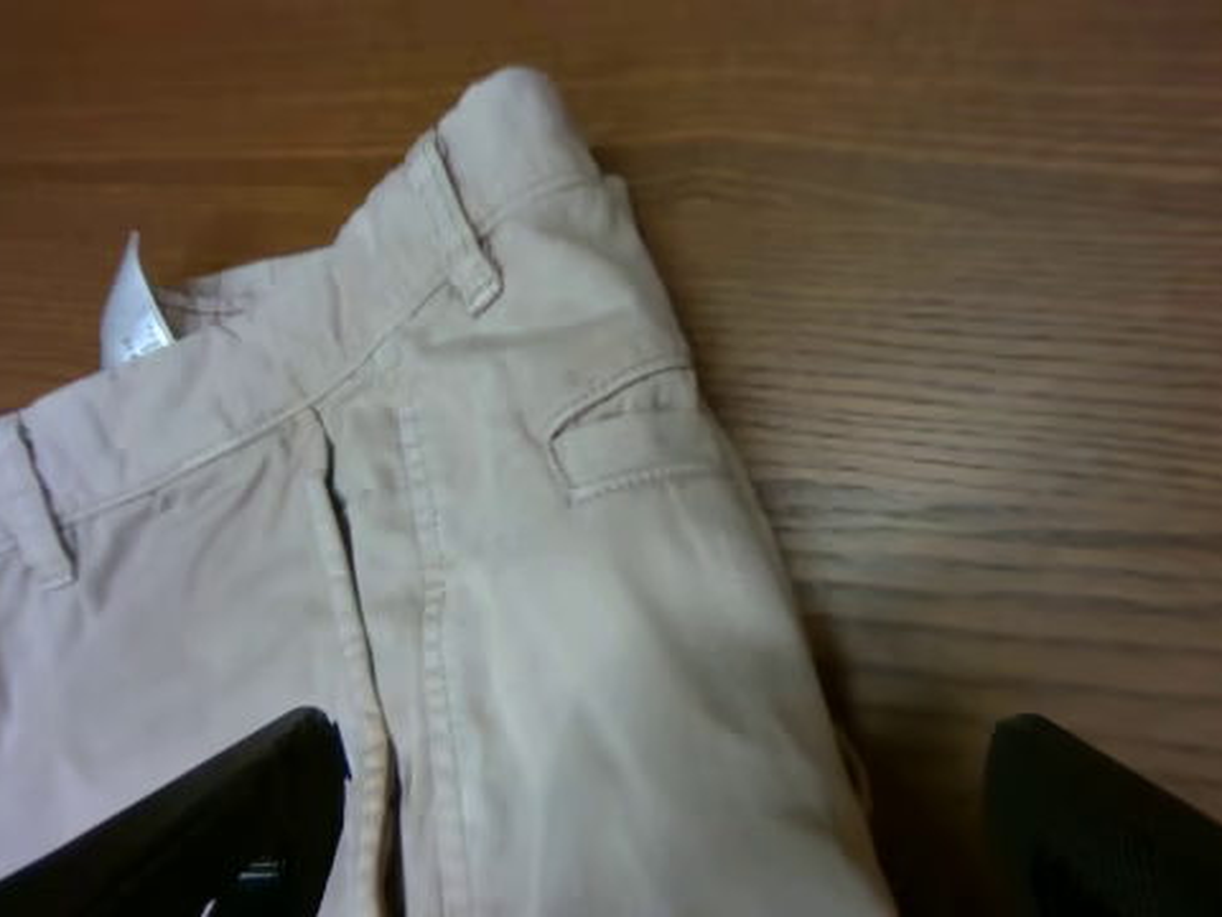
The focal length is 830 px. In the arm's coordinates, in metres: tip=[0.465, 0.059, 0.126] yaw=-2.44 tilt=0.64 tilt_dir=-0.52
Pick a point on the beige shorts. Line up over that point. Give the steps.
Beige shorts: at (383, 510)
Where the gripper would land: (754, 686)
Gap right in the image ≈ -0.103 m
Gap up in the image ≈ 0.040 m
Image right, in the arm's axes = (cos(yaw), sin(yaw)) = (cos(-2.44), sin(-2.44)) = (-0.764, -0.645)
Image up, in the arm's axes = (-sin(yaw), cos(yaw)) = (0.645, -0.764)
Move = gap right × image right + gap up × image up = -0.103 × (-0.764, -0.645) + 0.040 × (0.645, -0.764) = (0.104, 0.036) m
Target = tip + move = (0.465, 0.059) + (0.104, 0.036) = (0.569, 0.095) m
Length of the move = √(0.104² + 0.036²) = 0.110 m
Lined up already (within 0.02 m)? 0.110 ≥ 0.02, so no
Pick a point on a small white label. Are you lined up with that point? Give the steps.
Small white label: at (136, 334)
Where the gripper would land: (754, 686)
Gap right in the image ≈ -0.197 m
Gap up in the image ≈ 0.096 m
Image right, in the arm's axes = (cos(yaw), sin(yaw)) = (cos(-2.44), sin(-2.44)) = (-0.764, -0.645)
Image up, in the arm's axes = (-sin(yaw), cos(yaw)) = (0.645, -0.764)
Move = gap right × image right + gap up × image up = -0.197 × (-0.764, -0.645) + 0.096 × (0.645, -0.764) = (0.212, 0.054) m
Target = tip + move = (0.465, 0.059) + (0.212, 0.054) = (0.677, 0.113) m
Length of the move = √(0.212² + 0.054²) = 0.219 m
Lined up (within 0.02 m)? 0.219 ≥ 0.02, so no
